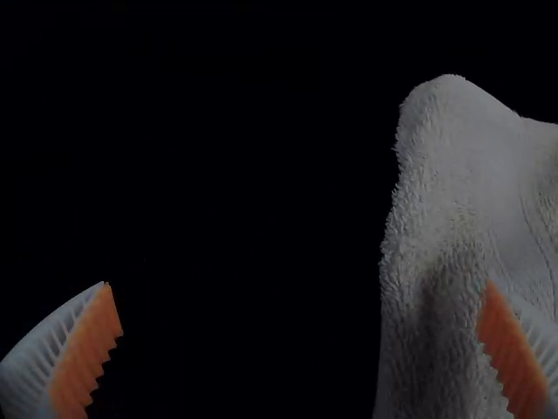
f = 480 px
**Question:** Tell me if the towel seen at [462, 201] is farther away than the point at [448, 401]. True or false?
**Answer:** True.

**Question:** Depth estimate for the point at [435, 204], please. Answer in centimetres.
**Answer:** 14.7

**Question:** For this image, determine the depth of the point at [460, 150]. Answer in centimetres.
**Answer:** 15.8

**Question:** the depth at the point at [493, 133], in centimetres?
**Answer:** 16.7

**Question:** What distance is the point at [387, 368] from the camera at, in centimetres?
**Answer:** 13.2

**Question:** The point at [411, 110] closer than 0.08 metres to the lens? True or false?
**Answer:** False.

